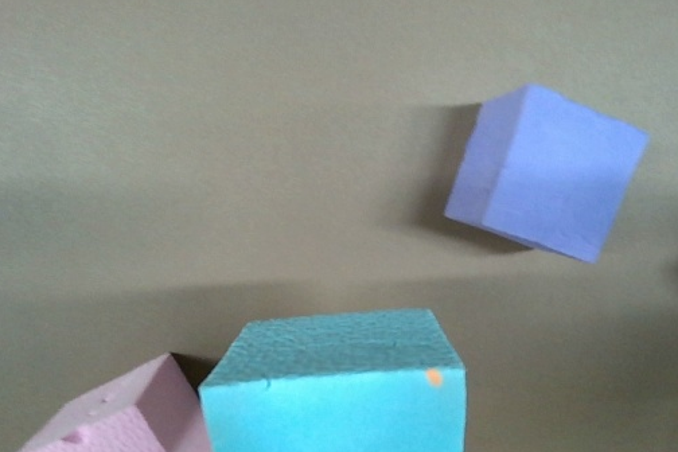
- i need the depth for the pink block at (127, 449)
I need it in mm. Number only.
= 221
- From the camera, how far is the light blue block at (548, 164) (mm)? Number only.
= 222
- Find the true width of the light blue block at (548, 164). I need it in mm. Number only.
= 80
